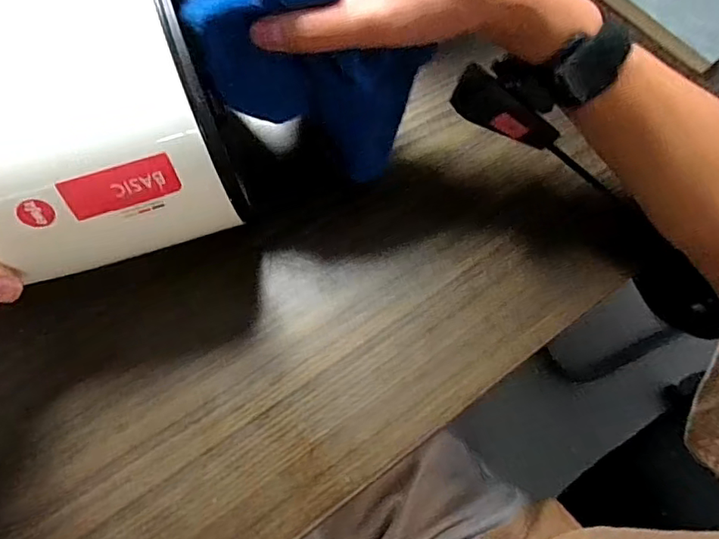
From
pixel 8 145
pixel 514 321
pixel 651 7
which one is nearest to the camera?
pixel 8 145

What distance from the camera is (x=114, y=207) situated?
24.1cm

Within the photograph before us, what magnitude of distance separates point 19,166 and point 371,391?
0.744 feet

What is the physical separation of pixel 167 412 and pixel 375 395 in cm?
12.5

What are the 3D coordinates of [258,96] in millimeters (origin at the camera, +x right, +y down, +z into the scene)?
(-53, -91, 274)

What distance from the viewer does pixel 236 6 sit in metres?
0.23

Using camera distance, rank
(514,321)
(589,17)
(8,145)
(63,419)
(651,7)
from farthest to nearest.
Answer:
(651,7), (514,321), (63,419), (589,17), (8,145)

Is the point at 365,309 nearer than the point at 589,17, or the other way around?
the point at 589,17

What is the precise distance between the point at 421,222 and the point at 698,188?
170 millimetres

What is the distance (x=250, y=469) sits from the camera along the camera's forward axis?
1.040ft

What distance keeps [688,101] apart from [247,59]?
245mm

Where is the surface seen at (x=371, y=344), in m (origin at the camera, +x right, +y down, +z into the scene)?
(0.008, 0.047, 0.345)

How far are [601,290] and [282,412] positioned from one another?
0.756ft

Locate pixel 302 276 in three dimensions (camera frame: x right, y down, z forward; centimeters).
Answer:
(-3.9, 0.4, 35.8)

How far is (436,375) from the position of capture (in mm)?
343

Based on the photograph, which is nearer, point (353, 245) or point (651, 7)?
point (353, 245)

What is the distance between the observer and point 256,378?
1.096 feet

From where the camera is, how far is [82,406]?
1.061 feet

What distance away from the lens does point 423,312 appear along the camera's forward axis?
35.5 cm

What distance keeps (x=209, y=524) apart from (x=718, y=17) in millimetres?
541

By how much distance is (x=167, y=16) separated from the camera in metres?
0.22

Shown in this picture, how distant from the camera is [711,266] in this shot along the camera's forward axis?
0.35 metres

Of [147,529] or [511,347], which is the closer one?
[147,529]
